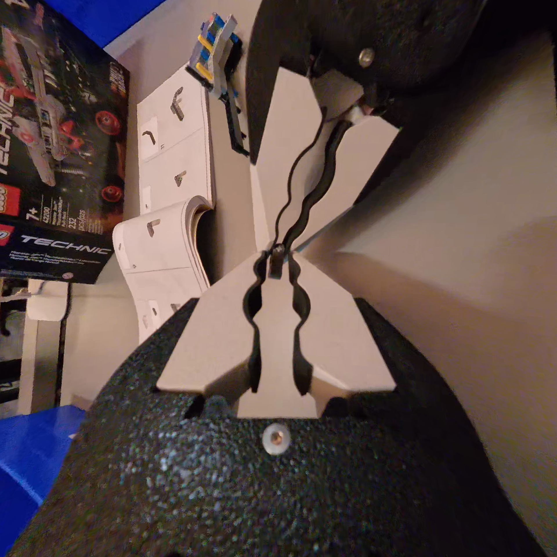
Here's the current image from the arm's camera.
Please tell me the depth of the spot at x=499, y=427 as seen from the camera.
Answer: 13.6 centimetres
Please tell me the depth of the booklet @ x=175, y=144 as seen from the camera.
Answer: 28.7 centimetres
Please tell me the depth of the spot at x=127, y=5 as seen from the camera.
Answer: 32.9 centimetres
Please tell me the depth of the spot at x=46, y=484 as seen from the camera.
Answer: 19.3 centimetres
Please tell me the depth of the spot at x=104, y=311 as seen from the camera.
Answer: 34.0 centimetres
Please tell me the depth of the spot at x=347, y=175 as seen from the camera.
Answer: 12.6 centimetres
